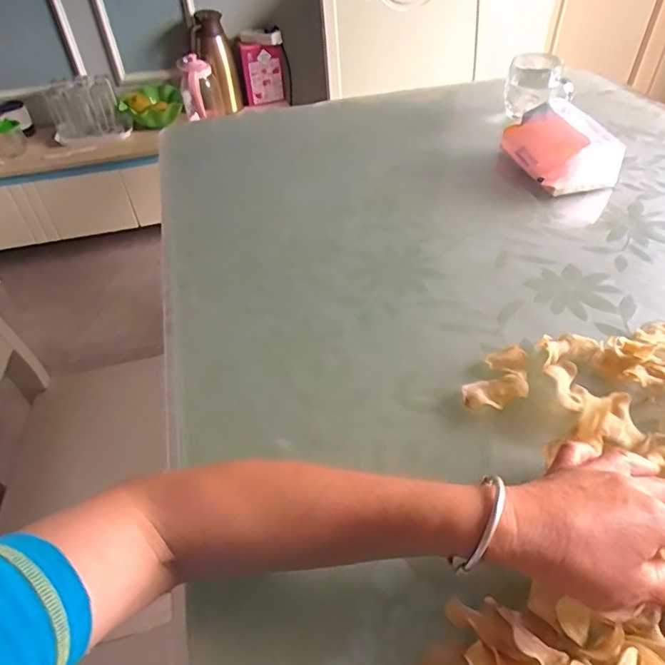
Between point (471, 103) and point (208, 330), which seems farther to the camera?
point (471, 103)

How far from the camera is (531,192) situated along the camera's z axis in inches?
25.71

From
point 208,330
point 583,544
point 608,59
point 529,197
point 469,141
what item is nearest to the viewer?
point 583,544

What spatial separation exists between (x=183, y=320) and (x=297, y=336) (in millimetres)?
126

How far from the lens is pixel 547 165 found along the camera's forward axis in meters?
0.643

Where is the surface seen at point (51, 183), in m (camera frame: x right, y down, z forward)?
(-0.779, -0.413, 1.396)

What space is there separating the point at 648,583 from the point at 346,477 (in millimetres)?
166

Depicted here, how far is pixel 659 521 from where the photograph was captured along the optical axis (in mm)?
269

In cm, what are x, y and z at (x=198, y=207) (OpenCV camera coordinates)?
(-16.1, -15.1, 60.7)

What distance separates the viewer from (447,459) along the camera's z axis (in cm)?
39.4

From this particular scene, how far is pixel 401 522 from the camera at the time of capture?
0.885 feet

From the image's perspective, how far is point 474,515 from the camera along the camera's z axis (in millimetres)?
266

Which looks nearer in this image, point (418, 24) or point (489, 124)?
point (489, 124)

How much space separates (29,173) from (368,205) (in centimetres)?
120.6

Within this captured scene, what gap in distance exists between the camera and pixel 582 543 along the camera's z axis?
0.257 m

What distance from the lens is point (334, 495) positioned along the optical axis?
283mm

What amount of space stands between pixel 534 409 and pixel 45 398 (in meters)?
0.776

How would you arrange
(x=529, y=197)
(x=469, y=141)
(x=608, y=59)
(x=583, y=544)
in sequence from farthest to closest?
1. (x=608, y=59)
2. (x=469, y=141)
3. (x=529, y=197)
4. (x=583, y=544)

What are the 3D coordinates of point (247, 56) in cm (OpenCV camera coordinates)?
(-26.1, -85.3, 155.7)

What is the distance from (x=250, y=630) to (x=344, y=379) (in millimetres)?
199

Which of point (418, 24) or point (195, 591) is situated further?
point (418, 24)

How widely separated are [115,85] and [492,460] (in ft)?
5.038

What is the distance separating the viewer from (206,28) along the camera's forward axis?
1.486 m
